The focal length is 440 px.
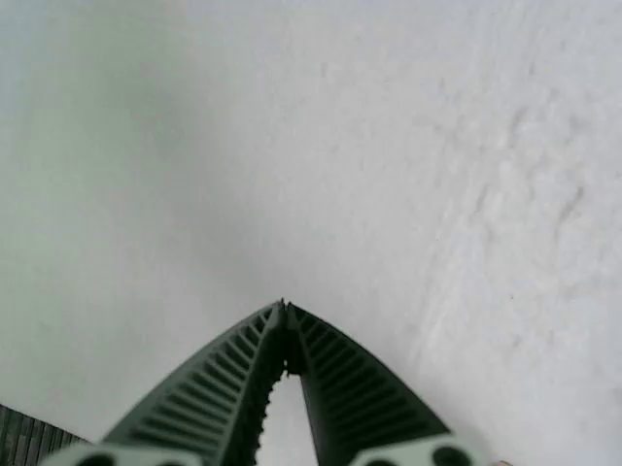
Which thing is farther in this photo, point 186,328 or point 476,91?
point 186,328

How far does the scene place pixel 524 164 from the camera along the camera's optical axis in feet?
0.808

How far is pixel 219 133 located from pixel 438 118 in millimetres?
135

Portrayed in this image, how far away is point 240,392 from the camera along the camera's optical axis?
0.093m

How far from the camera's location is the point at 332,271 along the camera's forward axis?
0.272 metres

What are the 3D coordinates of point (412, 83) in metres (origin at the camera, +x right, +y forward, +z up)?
(0.058, 0.254, 0.087)

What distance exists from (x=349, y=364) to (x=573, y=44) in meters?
0.232

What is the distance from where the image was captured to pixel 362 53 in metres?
0.259

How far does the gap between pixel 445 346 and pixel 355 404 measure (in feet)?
0.618

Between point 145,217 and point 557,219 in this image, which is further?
point 145,217

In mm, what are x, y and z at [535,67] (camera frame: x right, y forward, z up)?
(122, 241, 91)

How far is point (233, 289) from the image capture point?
0.936 feet

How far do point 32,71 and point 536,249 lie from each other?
34.5 centimetres

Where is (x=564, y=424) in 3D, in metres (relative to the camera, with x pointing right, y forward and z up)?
(0.144, 0.253, -0.110)

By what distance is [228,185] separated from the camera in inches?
11.05

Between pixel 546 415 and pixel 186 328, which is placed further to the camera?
pixel 186 328

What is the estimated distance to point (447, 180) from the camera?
0.255m

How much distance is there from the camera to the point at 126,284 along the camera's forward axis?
0.300 m

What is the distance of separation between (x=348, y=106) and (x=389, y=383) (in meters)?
0.200

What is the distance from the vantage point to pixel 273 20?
267 mm
